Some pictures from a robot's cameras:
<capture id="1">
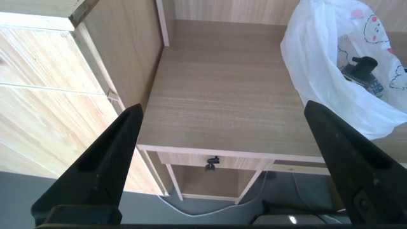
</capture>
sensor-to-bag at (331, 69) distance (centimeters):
36.8
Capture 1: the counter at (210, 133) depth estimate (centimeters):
44.4
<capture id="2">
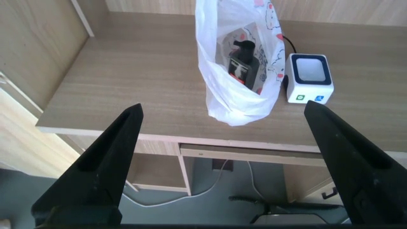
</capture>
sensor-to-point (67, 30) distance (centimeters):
54.9
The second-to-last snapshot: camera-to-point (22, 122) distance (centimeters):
50.6
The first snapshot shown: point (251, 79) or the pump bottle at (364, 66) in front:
pump bottle at (364, 66)
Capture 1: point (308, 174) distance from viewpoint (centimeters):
108.2
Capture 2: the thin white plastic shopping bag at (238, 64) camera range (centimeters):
44.1
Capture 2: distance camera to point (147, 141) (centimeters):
50.9
